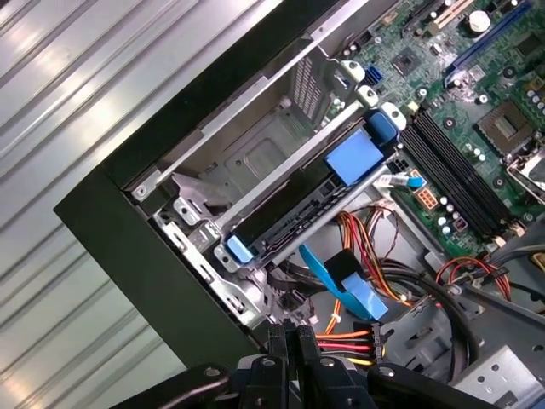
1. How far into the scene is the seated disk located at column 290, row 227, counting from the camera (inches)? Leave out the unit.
7.8
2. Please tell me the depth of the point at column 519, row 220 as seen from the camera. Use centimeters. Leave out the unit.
31.8
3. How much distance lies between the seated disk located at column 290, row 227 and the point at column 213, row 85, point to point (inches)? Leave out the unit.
3.5
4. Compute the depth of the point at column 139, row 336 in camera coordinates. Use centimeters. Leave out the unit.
36.2
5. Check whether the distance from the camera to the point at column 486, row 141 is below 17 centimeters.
No
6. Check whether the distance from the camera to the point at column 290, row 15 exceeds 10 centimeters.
Yes
